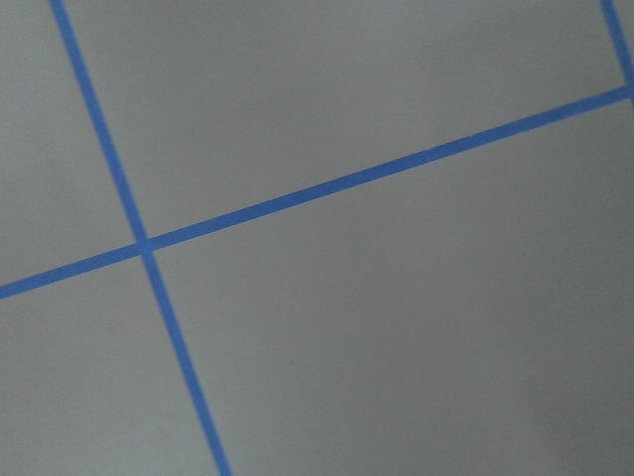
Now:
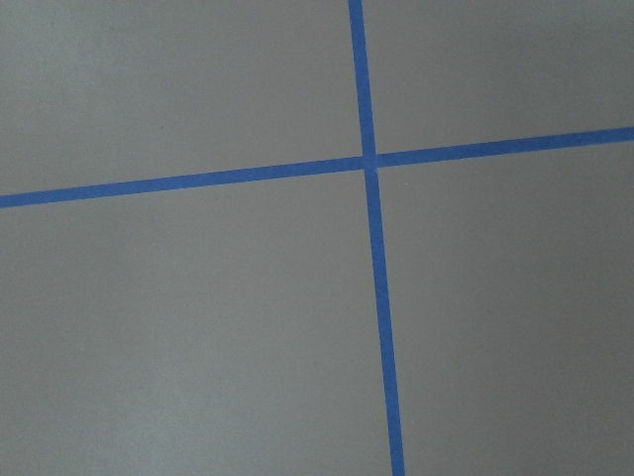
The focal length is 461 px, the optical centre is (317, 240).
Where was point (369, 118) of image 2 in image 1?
[135, 206]
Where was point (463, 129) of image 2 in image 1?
[225, 199]
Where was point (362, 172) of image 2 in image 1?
[138, 258]
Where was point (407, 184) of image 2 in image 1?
[186, 260]
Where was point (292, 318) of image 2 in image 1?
[107, 410]
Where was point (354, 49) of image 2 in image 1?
[106, 144]
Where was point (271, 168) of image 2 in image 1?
[54, 271]
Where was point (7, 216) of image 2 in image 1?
out of view
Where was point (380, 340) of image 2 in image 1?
[195, 412]
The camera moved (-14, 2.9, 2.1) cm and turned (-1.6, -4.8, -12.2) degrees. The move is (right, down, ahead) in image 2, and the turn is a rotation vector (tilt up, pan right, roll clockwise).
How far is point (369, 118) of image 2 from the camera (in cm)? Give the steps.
Same point in image 1: (135, 206)
Lens distortion: small
Corrected for the turn = (135, 206) rotated by (1.6, 4.8, 12.2) degrees = (190, 161)
Disparity in x = 190 - 369 = -179 px
Pixels from centre = 190 - 317 = -127 px
Depth = (focal length * move right - pixels from centre * move ahead) / disparity = (461 * (-14) - (-127) * 2.1) / (-179) = (-6454 - (-266.7)) / (-179) = -6187.3 / (-179) = 34.6 cm
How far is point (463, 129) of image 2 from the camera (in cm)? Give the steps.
Same point in image 1: (225, 199)
Lens distortion: small
Corrected for the turn = (225, 199) rotated by (1.6, 4.8, 12.2) degrees = (276, 172)
Disparity in x = 276 - 463 = -187 px
Pixels from centre = 276 - 317 = -41 px
Depth = (focal length * move right - pixels from centre * move ahead) / disparity = (461 * (-14) - (-41) * 2.1) / (-187) = (-6454 - (-86.1)) / (-187) = -6367.9 / (-187) = 34.1 cm
